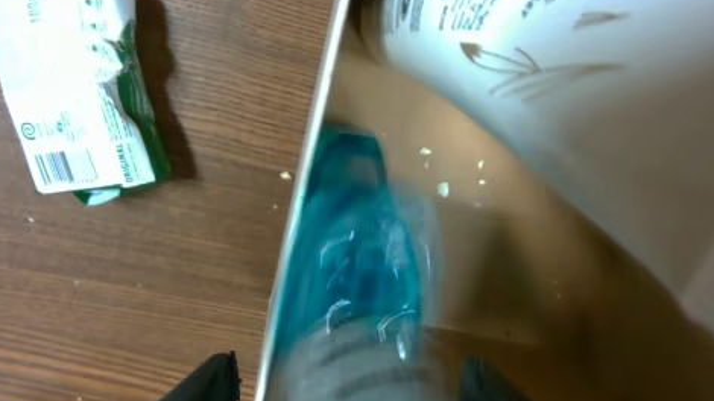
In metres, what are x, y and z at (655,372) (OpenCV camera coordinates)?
(0.140, 0.081, 0.229)

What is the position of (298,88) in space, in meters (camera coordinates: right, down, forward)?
(-0.028, -0.053, 0.235)

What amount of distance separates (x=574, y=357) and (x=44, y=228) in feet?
0.96

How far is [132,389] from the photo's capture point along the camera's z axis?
0.28 m

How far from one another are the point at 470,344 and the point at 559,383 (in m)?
0.05

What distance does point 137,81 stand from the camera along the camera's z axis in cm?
21.5

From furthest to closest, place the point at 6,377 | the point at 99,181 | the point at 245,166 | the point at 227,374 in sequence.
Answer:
the point at 6,377 → the point at 245,166 → the point at 99,181 → the point at 227,374

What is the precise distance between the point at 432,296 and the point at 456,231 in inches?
1.56

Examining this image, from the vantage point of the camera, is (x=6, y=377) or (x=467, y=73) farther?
(x=6, y=377)

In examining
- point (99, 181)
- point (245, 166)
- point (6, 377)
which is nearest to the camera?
point (99, 181)

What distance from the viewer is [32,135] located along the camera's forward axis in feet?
0.67

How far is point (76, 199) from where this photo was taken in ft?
0.80

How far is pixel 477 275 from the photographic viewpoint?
0.27 meters

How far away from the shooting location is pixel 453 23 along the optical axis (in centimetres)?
9.2

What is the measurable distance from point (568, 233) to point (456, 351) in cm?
8.8

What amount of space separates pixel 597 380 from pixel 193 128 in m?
0.25

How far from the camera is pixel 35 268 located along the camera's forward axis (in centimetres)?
25.1

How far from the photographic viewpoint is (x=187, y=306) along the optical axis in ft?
0.86

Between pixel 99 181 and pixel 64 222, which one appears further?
pixel 64 222

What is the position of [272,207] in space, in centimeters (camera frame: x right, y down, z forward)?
(-4.3, 0.3, 25.1)

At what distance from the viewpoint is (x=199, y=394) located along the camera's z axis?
0.07m

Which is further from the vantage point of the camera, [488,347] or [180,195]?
[488,347]

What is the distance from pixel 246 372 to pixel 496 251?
0.15 meters
